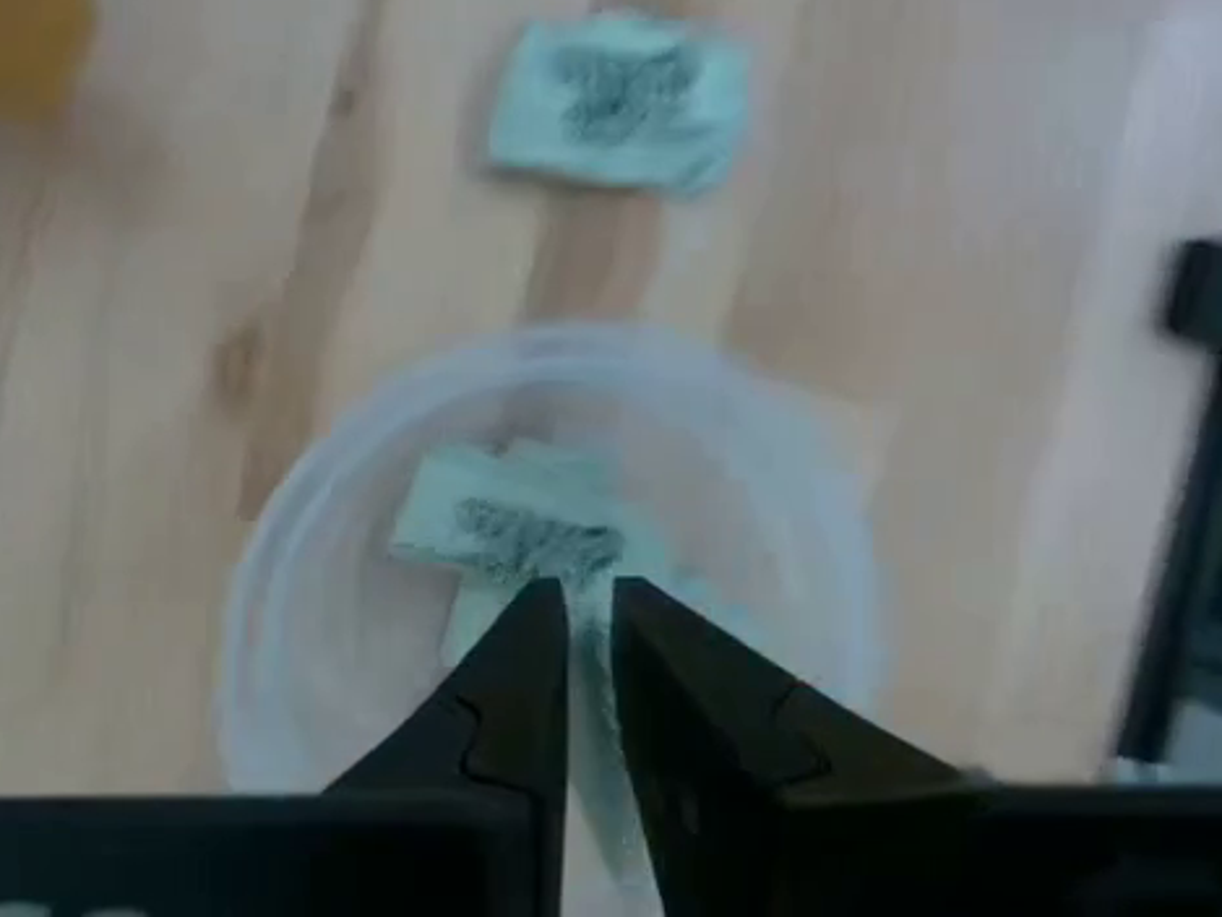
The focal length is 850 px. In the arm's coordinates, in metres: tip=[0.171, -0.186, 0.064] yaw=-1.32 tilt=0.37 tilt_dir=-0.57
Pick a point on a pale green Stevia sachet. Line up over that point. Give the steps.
Pale green Stevia sachet: at (504, 524)
Going straight down, the gripper lands at: (465, 518)
Offset right in the image ≈ 0.008 m
Offset up in the image ≈ -0.001 m
Image right, in the arm's axes = (cos(yaw), sin(yaw)) = (cos(-1.32), sin(-1.32)) = (0.248, -0.969)
Image up, in the arm's axes = (-sin(yaw), cos(yaw)) = (0.969, 0.248)
Move = offset right × image right + offset up × image up = 0.008 × (0.248, -0.969) + (-0.001) × (0.969, 0.248) = (0.001, -0.008) m
Target = tip + move = (0.171, -0.186) + (0.001, -0.008) = (0.172, -0.194) m
Distance to move = √(0.001² + (-0.008)²) = 0.008 m
Lined up before the move (within 0.02 m)? 0.008 < 0.02, so yes
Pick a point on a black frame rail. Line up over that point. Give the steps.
Black frame rail: at (1199, 532)
Going straight down, the gripper lands at: (465, 518)
Offset right in the image ≈ 0.215 m
Offset up in the image ≈ -0.016 m
Image right, in the arm's axes = (cos(yaw), sin(yaw)) = (cos(-1.32), sin(-1.32)) = (0.248, -0.969)
Image up, in the arm's axes = (-sin(yaw), cos(yaw)) = (0.969, 0.248)
Move = offset right × image right + offset up × image up = 0.215 × (0.248, -0.969) + (-0.016) × (0.969, 0.248) = (0.038, -0.212) m
Target = tip + move = (0.171, -0.186) + (0.038, -0.212) = (0.209, -0.398) m
Distance to move = √(0.038² + (-0.212)²) = 0.215 m
Lined up before the move (within 0.02 m)? 0.215 ≥ 0.02, so no
